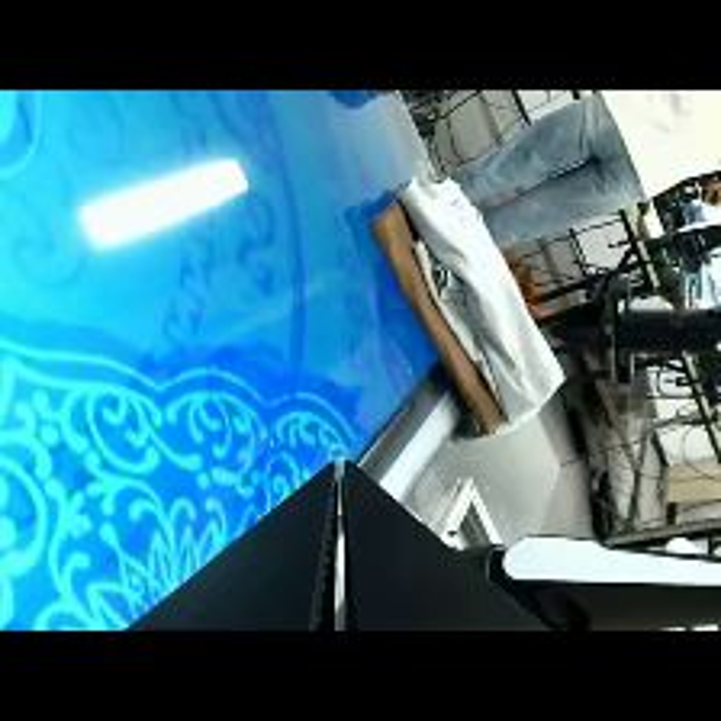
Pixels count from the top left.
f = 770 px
Input: What's the z-distance of the spot at pixel (265,400) from the camera (inches)? Number only.
Output: 27.6
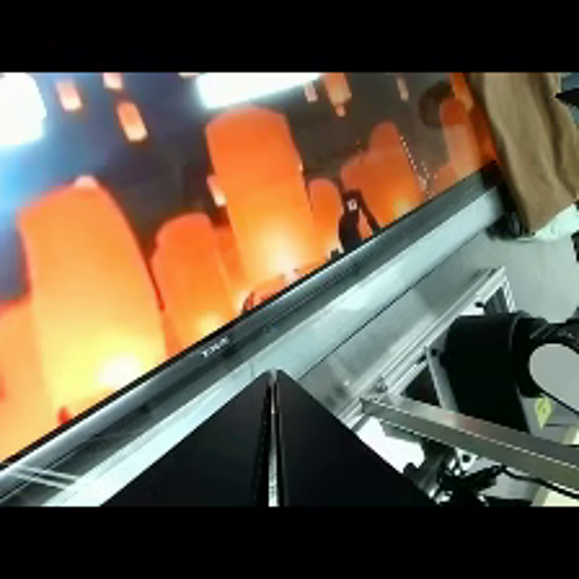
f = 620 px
Input: What's the z-distance of the spot at pixel (350,352) from the camera (inches)? Number only.
Output: 22.8
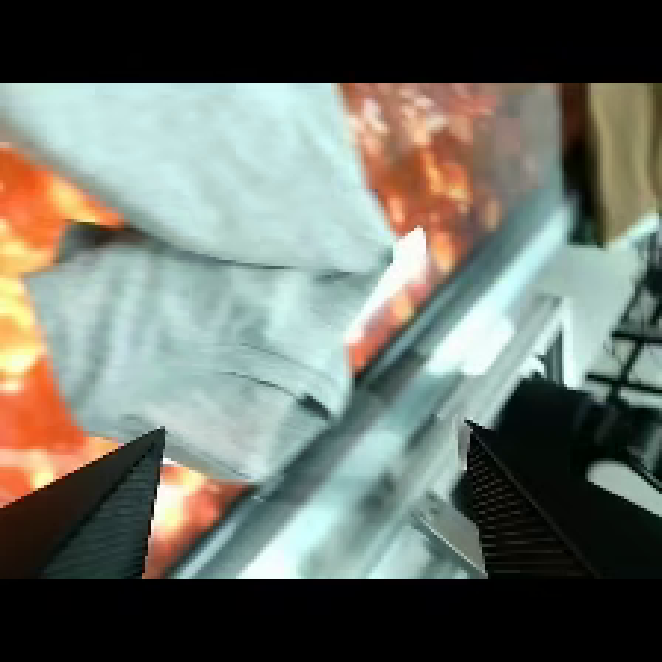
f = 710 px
Input: What's the z-distance of the spot at pixel (592,166) from the camera (inches)? Number only.
Output: 31.3
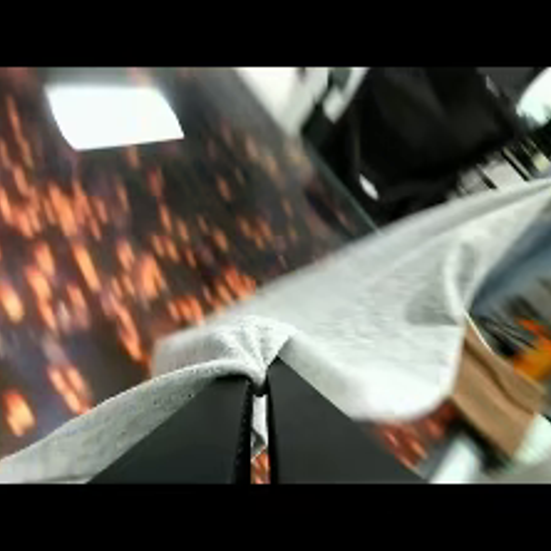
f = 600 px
Input: What's the z-distance of the spot at pixel (505,363) from the camera (inches)? Number only.
Output: 43.7
